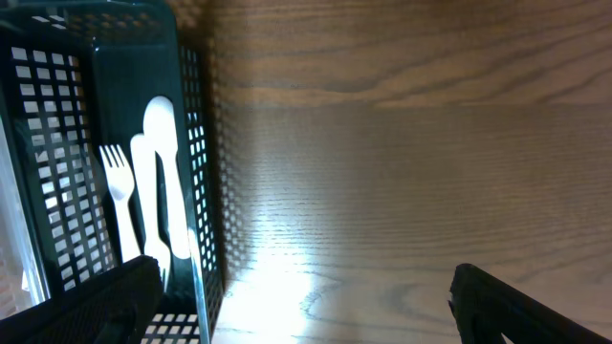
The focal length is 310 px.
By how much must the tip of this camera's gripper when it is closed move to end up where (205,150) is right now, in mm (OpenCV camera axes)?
(-88, -53, 184)

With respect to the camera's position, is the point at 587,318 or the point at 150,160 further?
the point at 587,318

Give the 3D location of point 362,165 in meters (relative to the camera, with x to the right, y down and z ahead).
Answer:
(0.057, -0.005, 0.295)

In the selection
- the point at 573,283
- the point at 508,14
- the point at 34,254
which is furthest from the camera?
the point at 573,283

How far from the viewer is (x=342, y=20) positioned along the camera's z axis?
0.267m

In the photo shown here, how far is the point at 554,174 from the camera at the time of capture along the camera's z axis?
0.946 ft

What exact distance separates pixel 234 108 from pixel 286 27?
0.085 meters

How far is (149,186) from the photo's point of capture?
296mm

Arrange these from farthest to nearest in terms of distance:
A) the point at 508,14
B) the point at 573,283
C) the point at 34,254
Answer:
the point at 573,283
the point at 508,14
the point at 34,254

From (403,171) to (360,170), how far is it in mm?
41

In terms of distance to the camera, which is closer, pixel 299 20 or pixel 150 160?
pixel 299 20

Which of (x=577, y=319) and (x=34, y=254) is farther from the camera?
(x=577, y=319)

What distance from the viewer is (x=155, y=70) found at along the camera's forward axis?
27.8 cm

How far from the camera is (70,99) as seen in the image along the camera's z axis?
257mm

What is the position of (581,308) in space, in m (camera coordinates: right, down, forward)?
(0.287, 0.142, 0.317)

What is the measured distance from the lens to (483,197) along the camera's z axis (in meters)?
0.296

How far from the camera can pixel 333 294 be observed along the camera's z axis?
327mm

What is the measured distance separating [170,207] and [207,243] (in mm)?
57

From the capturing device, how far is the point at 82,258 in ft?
0.881

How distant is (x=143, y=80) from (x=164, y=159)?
0.073 metres

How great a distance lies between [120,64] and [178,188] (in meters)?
0.123

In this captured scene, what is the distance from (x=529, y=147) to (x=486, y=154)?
0.128 ft

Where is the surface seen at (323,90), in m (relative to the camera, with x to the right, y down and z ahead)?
(0.019, -0.073, 0.280)

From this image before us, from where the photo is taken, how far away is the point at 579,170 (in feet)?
0.939

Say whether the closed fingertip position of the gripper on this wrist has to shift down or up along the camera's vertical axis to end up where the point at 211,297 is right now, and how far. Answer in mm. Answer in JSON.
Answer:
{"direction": "down", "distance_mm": 83}

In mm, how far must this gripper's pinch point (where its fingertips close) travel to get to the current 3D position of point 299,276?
241

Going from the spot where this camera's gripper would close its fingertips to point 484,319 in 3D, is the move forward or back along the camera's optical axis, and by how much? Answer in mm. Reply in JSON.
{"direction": "back", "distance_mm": 17}
